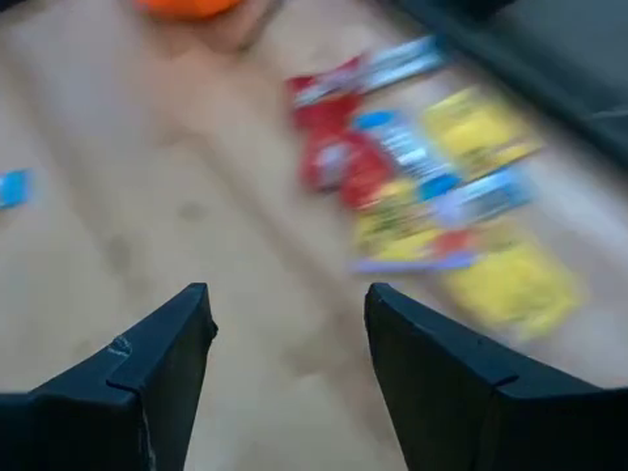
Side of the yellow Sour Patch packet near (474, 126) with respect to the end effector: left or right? right
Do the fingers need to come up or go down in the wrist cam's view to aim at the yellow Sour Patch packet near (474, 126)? up
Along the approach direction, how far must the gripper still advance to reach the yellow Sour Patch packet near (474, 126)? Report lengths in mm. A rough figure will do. 258
